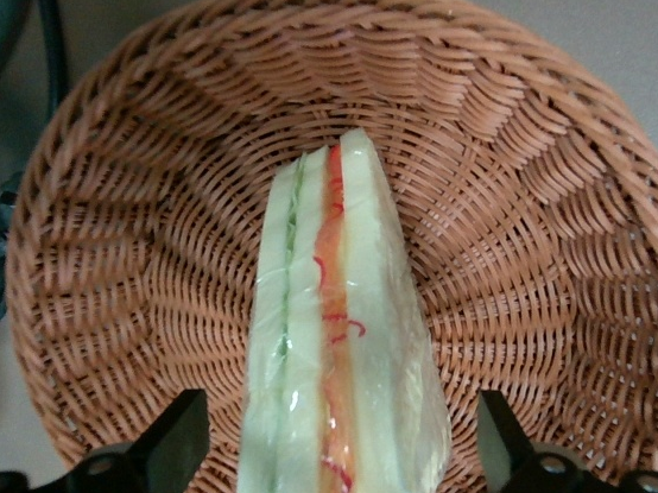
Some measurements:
- How far would the fingers have to move in a straight line to touch the sandwich at <336, 361>?
- 3.4 centimeters.
